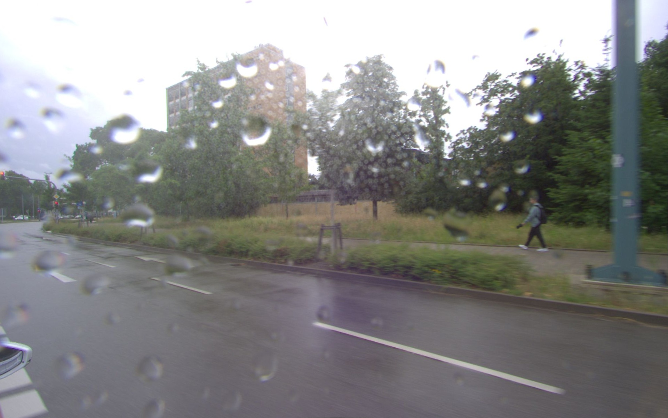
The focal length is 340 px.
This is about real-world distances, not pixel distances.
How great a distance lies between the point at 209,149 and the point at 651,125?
30006mm

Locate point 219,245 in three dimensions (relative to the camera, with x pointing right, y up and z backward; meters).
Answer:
(-4.24, -1.06, -12.61)

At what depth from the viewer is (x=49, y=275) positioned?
356 inches

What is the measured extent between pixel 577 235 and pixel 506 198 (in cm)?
1165

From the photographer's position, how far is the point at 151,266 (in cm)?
1074

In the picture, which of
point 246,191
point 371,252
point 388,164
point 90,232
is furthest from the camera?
point 246,191

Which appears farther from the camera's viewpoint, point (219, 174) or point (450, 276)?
point (219, 174)

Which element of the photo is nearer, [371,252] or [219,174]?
[371,252]

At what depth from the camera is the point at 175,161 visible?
31.9 metres

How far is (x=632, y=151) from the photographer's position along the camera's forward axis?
555cm

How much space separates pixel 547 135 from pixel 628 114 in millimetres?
16240

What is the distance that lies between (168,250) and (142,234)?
5.23 metres

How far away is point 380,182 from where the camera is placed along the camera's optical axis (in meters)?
21.0

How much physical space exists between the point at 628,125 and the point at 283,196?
23632 mm

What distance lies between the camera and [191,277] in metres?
8.84

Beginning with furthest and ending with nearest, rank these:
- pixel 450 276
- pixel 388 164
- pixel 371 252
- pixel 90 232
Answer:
pixel 90 232, pixel 388 164, pixel 371 252, pixel 450 276

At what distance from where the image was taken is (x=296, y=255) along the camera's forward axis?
10.2 metres

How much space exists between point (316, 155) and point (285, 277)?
136 inches

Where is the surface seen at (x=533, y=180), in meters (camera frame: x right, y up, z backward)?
(11.44, 1.91, -19.62)

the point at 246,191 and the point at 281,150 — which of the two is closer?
the point at 281,150

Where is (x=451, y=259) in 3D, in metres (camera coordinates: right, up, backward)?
(2.49, -0.91, -7.31)

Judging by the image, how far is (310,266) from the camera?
9.65 m

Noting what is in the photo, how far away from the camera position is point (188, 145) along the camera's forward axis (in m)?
30.4
